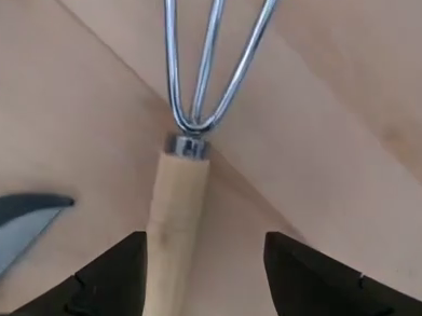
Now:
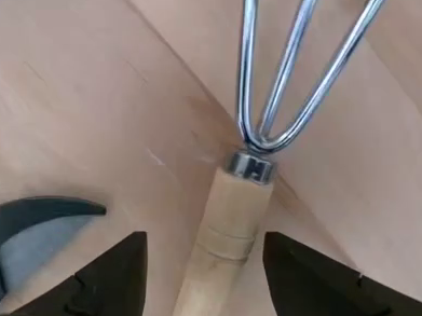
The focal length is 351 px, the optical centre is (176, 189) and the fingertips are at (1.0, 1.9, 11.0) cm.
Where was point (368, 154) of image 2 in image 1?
[293, 130]
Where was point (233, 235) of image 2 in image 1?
[178, 208]
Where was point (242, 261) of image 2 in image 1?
[188, 231]
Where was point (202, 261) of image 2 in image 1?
[155, 235]
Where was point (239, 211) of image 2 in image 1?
[182, 187]
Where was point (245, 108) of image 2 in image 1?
[177, 96]
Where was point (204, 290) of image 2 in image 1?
[159, 262]
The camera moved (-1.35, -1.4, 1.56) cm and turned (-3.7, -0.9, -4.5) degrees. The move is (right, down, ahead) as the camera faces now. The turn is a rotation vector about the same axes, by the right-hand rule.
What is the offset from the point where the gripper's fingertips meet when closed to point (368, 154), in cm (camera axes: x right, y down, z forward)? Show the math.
Same point in image 1: (293, 130)
Lens distortion: small
Without the rotation = (293, 130) rotated by (3.7, 0.9, 4.5) degrees = (306, 116)
Disparity in x = 306 - 368 = -62 px
Pixels from centre = 306 - 176 = 130 px
Depth = (focal length * move right - pixels from centre * move ahead) / disparity = (351 * (-1.35) - 130 * 1.56) / (-62) = (-473.85 - 202.8) / (-62) = -676.65 / (-62) = 10.9 cm
Right of the camera = (x - centre x) * depth / focal length = (368 - 176) * 10.9 / 351 = 6.0 cm
Down from the camera = (y - centre y) * depth / focal length = (154 - 189) * 10.9 / 351 = -1.1 cm
Offset = (right, down, depth) - fingertips = (6.0, -1.1, 10.9) - (1.0, 1.9, 11.0) = (5.0, -3.0, -0.1) cm
Is that point where the fingertips would close? no
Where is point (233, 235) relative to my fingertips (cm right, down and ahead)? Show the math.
Same point in image 1: (178, 208)
Lens distortion: small
Without the rotation = (178, 208) rotated by (3.7, 0.9, 4.5) degrees = (183, 186)
Disparity in x = 183 - 233 = -50 px
Pixels from centre = 183 - 176 = 7 px
Depth = (focal length * move right - pixels from centre * move ahead) / disparity = (351 * (-1.35) - 7 * 1.56) / (-50) = (-473.85 - 10.92) / (-50) = -484.77 / (-50) = 9.7 cm
Right of the camera = (x - centre x) * depth / focal length = (233 - 176) * 9.7 / 351 = 1.6 cm
Down from the camera = (y - centre y) * depth / focal length = (235 - 189) * 9.7 / 351 = 1.3 cm
Offset = (right, down, depth) - fingertips = (1.6, 1.3, 9.7) - (1.0, 1.9, 11.0) = (0.6, -0.6, -1.3) cm
Is that point where the fingertips would close? maybe
